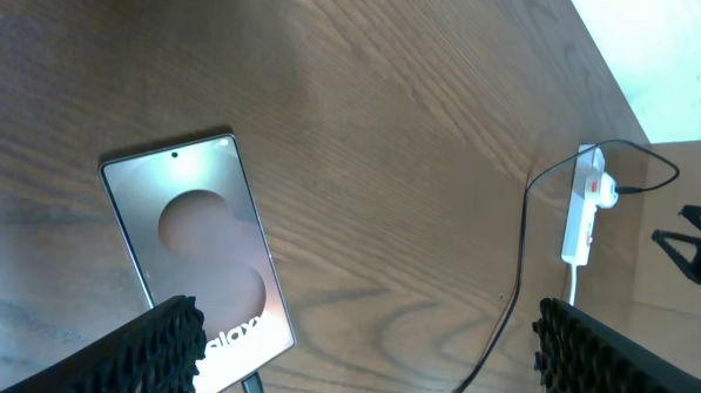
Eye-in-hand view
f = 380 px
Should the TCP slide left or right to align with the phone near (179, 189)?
left
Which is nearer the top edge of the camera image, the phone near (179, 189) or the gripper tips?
the phone near (179, 189)
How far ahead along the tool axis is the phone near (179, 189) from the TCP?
5.3 inches
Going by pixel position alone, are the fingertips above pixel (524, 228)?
no
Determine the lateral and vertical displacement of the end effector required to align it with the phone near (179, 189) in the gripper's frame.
left: 4.7 inches, down: 1.2 inches
